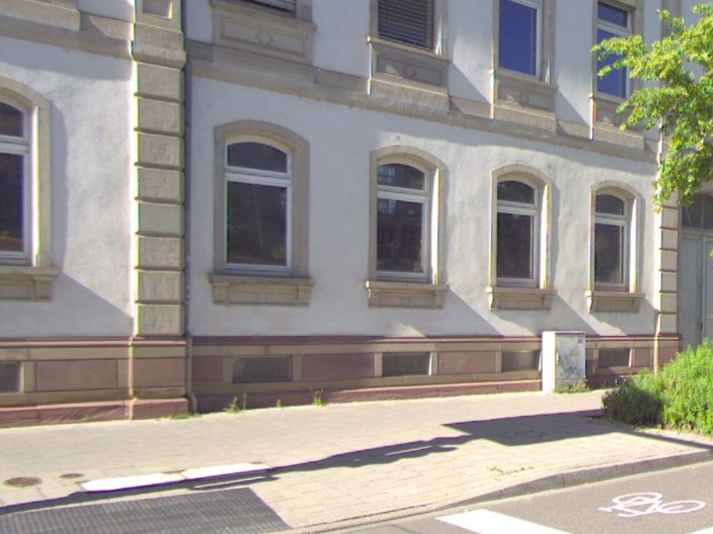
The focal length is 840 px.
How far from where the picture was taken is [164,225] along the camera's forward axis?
38.3ft

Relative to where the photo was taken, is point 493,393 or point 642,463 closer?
point 642,463

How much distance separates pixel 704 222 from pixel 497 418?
9.69m

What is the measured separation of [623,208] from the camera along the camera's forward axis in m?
16.5

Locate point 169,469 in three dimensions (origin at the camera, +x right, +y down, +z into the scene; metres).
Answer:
(-1.72, 1.85, 8.34)

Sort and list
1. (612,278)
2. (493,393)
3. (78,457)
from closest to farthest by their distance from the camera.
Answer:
1. (78,457)
2. (493,393)
3. (612,278)

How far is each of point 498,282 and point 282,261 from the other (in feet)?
12.7

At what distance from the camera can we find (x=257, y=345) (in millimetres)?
12426

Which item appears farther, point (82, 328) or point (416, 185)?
point (416, 185)

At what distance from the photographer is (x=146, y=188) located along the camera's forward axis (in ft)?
38.0

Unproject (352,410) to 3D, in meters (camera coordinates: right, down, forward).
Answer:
(-0.04, 1.90, 11.72)

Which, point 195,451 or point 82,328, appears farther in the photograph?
point 82,328

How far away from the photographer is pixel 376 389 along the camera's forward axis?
13.2 meters

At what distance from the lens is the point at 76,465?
27.9 feet

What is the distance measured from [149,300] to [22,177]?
6.49 feet

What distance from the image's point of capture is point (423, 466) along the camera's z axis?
8.04m

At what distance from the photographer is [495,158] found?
1460 centimetres

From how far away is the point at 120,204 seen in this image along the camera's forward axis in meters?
11.5

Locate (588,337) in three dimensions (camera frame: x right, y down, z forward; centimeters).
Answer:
(439, 127, 1554)

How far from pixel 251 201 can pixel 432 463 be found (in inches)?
226

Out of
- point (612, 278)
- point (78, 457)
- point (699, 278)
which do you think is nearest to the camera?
point (78, 457)

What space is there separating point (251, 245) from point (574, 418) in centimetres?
519

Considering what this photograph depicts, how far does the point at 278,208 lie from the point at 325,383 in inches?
102
